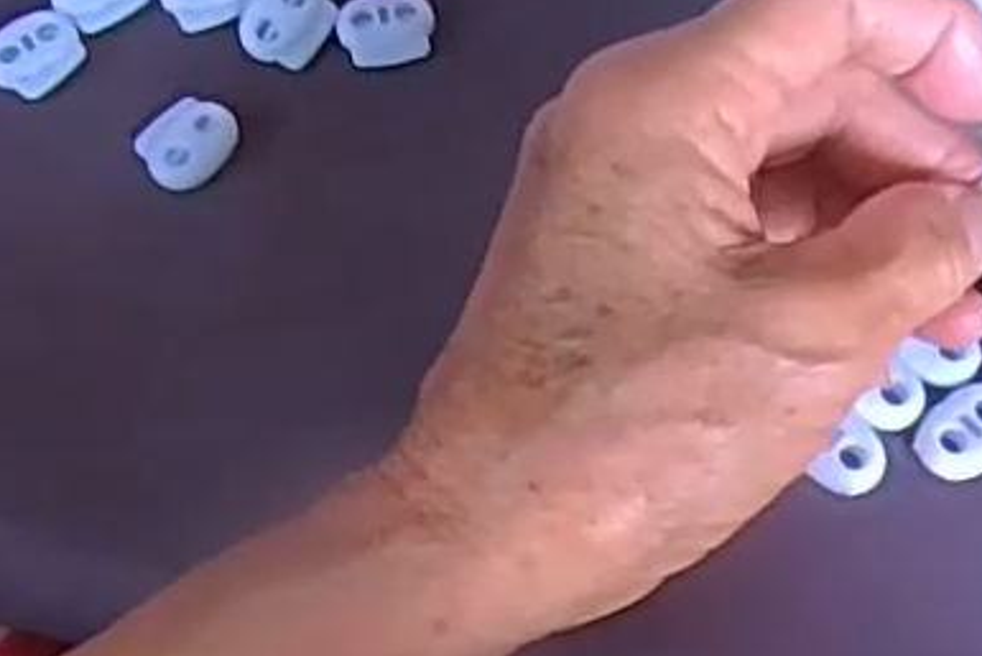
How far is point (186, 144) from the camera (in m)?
0.335
